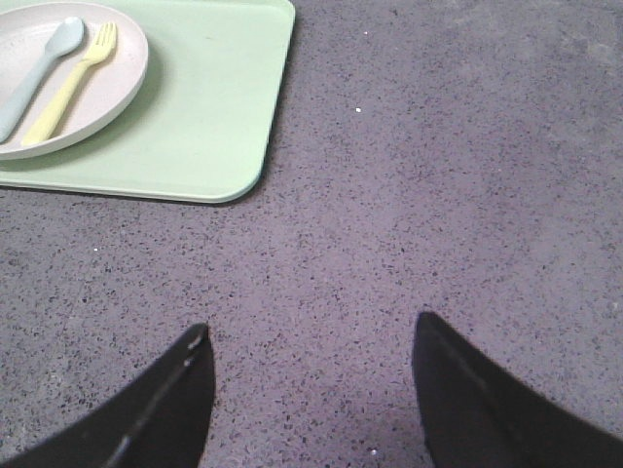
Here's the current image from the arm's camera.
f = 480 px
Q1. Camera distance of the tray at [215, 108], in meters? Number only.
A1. 0.416

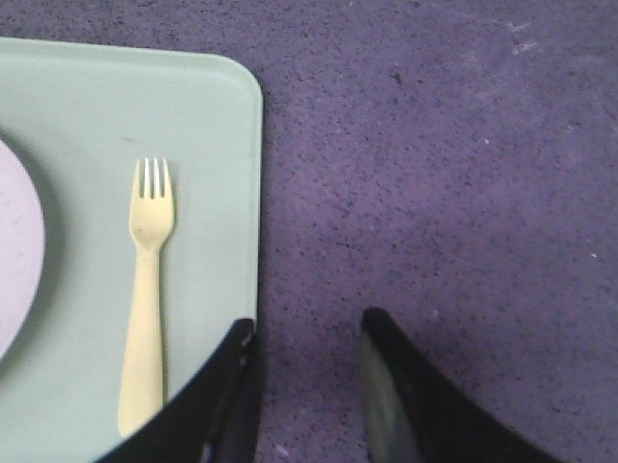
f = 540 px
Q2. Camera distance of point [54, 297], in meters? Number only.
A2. 0.303

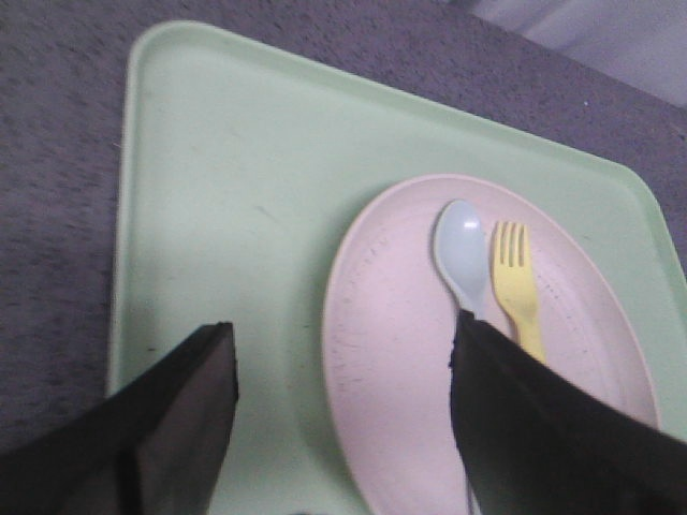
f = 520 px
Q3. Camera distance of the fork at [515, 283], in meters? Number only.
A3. 0.294

